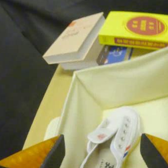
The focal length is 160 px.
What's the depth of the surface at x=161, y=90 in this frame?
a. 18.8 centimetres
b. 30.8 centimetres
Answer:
b
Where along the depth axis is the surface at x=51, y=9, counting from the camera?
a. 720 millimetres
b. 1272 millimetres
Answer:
a
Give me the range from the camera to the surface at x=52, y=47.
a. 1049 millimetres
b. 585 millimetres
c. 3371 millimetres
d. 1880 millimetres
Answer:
b
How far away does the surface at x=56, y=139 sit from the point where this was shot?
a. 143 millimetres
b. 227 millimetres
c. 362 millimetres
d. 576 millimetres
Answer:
a
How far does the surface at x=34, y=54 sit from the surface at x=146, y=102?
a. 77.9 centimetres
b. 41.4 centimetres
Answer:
a
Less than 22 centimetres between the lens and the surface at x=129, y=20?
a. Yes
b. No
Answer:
b
